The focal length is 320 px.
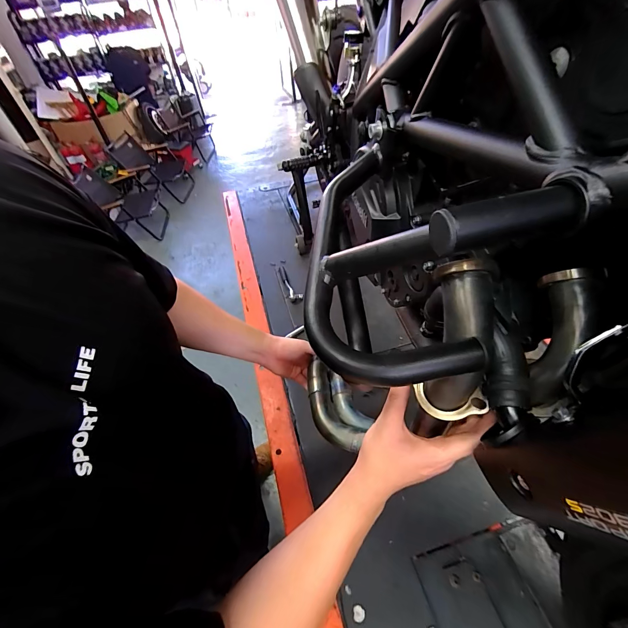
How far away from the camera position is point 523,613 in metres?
0.540

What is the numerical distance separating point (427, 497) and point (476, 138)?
694 mm

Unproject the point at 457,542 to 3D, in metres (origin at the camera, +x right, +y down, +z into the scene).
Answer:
(0.279, 0.446, 0.624)

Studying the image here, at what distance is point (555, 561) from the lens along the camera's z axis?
0.595m

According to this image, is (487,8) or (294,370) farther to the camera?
(294,370)

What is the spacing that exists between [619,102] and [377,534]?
73.8 centimetres

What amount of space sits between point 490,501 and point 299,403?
47.2 centimetres

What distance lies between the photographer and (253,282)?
120.6 cm

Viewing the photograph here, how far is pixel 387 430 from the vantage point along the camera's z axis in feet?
1.156

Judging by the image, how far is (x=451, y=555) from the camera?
610 millimetres

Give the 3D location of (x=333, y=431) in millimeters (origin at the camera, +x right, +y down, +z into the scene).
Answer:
(35, 204, 555)

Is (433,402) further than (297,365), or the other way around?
(297,365)

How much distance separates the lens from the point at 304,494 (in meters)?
0.696

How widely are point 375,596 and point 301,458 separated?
285mm

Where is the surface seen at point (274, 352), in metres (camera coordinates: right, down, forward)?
(-0.078, 0.076, 0.634)

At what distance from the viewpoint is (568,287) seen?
29.4cm

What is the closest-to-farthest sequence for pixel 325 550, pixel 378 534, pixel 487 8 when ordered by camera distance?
pixel 487 8, pixel 325 550, pixel 378 534

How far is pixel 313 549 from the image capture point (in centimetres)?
33.9

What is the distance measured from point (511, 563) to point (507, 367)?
552 millimetres

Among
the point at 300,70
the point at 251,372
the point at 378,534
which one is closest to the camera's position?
the point at 378,534

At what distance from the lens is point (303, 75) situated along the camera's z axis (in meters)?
0.723

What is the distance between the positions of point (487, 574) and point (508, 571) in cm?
3.8

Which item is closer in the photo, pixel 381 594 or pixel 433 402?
pixel 433 402
